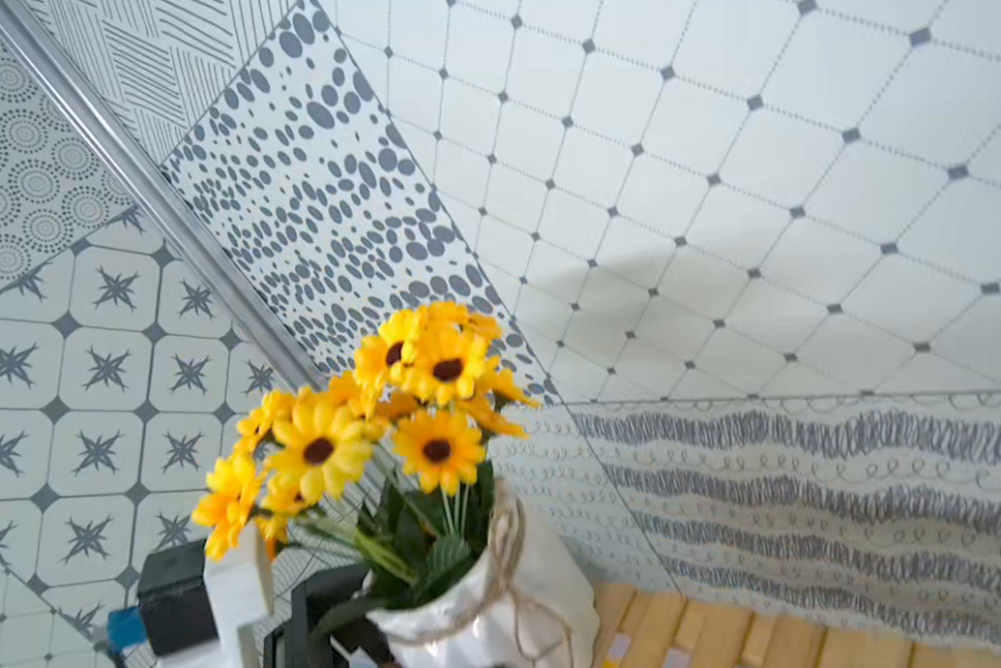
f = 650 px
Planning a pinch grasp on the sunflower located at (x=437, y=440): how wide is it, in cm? 3.2 centimetres, roughly.
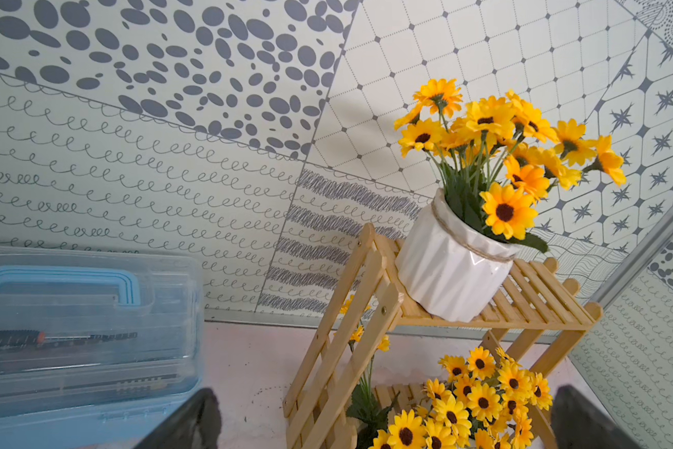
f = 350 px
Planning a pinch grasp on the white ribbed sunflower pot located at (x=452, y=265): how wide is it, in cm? 8.6 centimetres, roughly.
